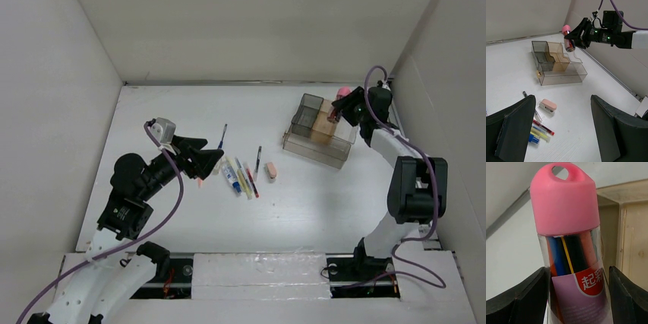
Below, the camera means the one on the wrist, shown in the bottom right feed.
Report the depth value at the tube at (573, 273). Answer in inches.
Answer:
approx. 4.6 inches
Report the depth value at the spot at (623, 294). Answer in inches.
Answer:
approx. 3.4 inches
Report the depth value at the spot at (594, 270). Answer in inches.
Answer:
approx. 4.8 inches
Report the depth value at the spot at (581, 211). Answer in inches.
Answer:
approx. 4.4 inches
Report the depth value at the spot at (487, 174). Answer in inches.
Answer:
approx. 16.6 inches
